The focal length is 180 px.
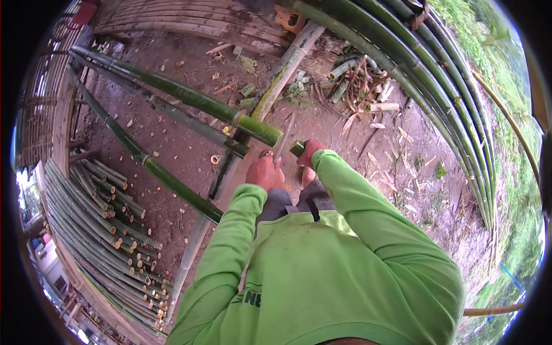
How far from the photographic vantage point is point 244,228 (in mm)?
346

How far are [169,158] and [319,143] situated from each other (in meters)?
1.151

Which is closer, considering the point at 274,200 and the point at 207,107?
the point at 207,107

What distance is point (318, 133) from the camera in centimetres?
117.6

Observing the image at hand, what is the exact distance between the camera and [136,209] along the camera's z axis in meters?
0.987

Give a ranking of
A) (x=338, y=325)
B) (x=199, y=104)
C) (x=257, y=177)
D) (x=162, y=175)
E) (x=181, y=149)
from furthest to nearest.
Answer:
(x=181, y=149), (x=162, y=175), (x=199, y=104), (x=257, y=177), (x=338, y=325)

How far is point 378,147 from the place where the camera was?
4.006 ft

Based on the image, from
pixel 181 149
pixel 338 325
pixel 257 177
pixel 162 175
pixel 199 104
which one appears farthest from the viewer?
pixel 181 149

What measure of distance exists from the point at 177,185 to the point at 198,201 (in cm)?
10.1

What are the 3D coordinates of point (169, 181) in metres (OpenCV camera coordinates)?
(-0.406, 0.031, 0.555)

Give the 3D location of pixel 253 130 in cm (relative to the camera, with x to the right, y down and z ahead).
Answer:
(-8.3, -12.6, 50.8)

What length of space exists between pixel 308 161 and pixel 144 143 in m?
1.332

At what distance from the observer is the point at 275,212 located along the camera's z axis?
62.1 cm

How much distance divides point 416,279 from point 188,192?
2.184ft

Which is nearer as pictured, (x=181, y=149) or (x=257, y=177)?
(x=257, y=177)

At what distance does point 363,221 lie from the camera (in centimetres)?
28.9

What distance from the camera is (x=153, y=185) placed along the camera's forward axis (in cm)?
117.3

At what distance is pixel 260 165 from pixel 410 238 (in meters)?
0.355

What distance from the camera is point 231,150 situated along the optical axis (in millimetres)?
527

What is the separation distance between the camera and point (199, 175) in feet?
3.896

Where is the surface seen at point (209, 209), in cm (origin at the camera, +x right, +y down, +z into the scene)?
(-26.0, 13.2, 59.4)

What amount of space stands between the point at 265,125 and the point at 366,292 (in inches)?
18.67

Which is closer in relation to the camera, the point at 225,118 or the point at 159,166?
the point at 225,118
